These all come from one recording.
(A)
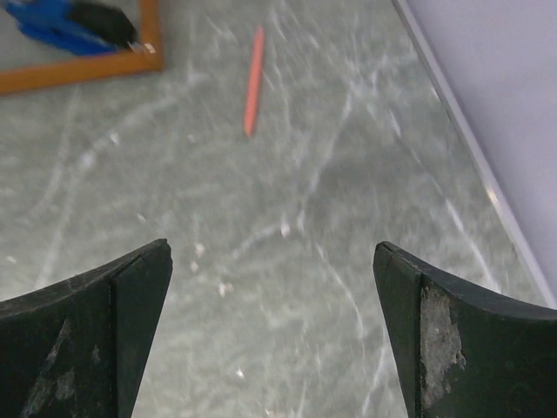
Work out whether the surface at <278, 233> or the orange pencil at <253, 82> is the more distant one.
The orange pencil at <253, 82>.

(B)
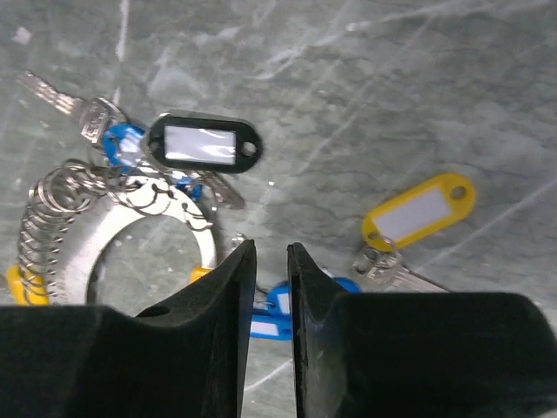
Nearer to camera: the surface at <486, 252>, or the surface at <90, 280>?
The surface at <486, 252>.

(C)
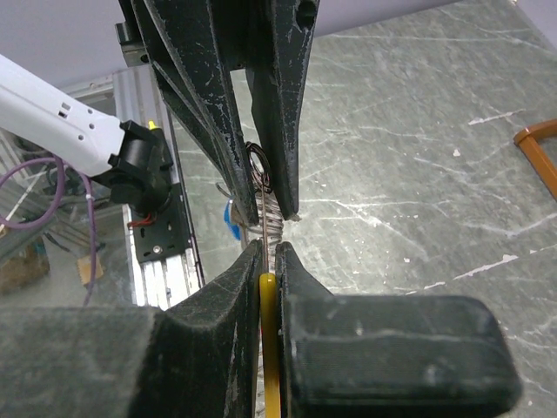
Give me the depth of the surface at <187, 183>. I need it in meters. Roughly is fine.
Roughly 0.55 metres.

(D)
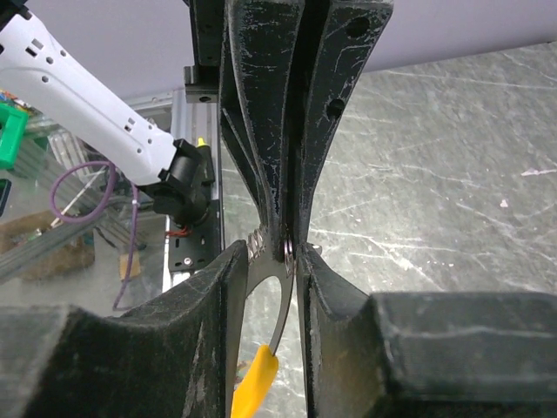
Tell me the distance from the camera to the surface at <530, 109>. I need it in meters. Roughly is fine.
Roughly 0.60 metres.

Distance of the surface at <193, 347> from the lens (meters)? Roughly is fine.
Roughly 0.06 metres.

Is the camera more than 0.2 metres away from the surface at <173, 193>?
Yes.

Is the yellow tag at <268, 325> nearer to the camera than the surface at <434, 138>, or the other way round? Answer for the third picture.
The yellow tag at <268, 325>.

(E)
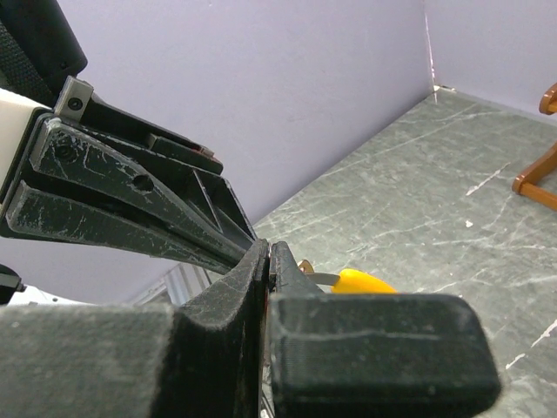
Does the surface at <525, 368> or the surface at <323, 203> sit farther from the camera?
The surface at <323, 203>.

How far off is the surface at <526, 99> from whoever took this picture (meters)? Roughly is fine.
Roughly 0.68 metres.

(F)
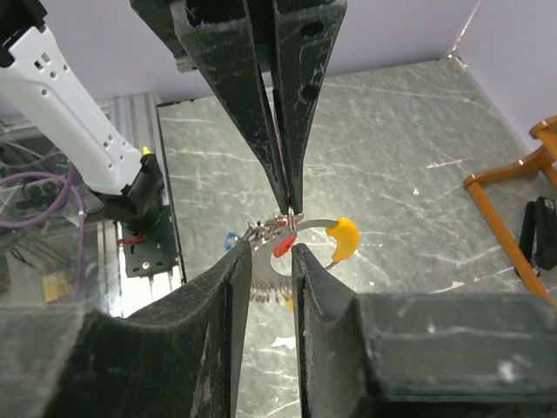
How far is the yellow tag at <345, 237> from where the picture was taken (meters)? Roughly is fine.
Roughly 0.24 metres.

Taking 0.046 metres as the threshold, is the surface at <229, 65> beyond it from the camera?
Yes.

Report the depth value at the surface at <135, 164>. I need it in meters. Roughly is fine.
Roughly 0.44 metres.

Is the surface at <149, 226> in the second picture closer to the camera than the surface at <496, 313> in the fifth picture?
Yes.

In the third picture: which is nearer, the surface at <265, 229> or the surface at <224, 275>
The surface at <224, 275>.

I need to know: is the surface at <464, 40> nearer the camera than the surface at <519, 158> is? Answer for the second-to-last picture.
No.

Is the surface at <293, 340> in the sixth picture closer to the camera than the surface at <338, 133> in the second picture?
No.

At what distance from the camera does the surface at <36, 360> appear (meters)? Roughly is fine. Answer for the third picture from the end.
Roughly 0.03 metres.

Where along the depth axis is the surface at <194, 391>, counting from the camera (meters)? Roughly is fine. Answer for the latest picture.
Roughly 0.07 metres.

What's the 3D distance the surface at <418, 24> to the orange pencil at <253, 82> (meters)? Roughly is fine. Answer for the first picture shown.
Roughly 0.26 metres.

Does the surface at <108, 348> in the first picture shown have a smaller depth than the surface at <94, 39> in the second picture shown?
Yes.

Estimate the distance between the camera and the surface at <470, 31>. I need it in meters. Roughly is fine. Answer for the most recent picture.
Roughly 0.80 metres.

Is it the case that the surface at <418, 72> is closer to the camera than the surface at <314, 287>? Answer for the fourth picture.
No.

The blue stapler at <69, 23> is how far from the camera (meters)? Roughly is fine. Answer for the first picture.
Roughly 0.33 metres.

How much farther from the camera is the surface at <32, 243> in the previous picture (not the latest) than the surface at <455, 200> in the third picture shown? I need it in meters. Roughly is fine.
0.10 metres.

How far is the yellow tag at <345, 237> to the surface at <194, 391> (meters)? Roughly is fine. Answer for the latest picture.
Roughly 0.19 metres.

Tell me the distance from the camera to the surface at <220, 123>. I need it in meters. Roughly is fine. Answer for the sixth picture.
Roughly 0.69 metres.

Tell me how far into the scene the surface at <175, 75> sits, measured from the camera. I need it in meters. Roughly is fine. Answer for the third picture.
Roughly 0.14 metres.

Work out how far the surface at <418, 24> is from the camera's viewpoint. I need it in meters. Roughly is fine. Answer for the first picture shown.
Roughly 0.45 metres.

